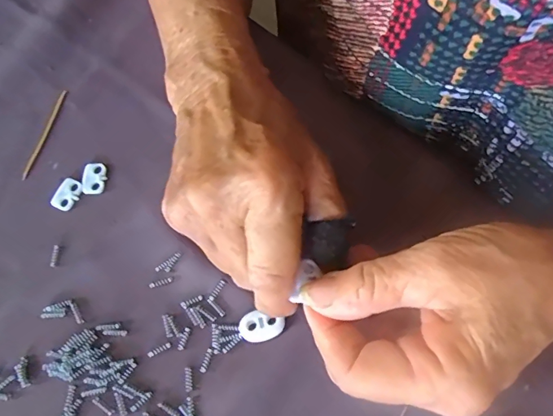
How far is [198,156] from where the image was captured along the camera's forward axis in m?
0.183

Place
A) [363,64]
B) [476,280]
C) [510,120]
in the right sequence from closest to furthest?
[476,280] < [510,120] < [363,64]

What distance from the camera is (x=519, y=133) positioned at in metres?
0.196

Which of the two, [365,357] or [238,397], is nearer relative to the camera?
[365,357]

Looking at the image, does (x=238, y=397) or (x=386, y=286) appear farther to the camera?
(x=238, y=397)

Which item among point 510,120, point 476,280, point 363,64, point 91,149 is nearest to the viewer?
point 476,280

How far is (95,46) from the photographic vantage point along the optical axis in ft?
0.914

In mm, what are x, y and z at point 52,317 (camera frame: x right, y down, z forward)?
(-117, 57, 226)

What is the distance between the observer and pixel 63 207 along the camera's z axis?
0.245 meters

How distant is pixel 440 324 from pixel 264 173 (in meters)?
0.088

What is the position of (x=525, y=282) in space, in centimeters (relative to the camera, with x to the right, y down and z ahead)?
(9.0, 2.7, 15.7)

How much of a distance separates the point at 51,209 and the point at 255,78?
0.459 ft

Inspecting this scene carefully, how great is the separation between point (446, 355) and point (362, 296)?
3.6 centimetres

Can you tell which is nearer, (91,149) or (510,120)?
(510,120)

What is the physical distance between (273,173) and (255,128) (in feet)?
0.083

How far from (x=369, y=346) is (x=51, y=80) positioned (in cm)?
24.4

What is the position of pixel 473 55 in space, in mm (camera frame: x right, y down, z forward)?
(80, -62, 176)

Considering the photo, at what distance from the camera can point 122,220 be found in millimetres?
243

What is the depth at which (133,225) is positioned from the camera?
0.794 feet

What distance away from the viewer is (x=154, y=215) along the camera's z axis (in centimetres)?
24.3

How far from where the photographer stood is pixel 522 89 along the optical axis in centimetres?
18.5

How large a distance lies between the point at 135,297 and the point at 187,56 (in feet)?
0.413

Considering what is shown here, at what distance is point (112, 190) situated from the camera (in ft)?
0.819
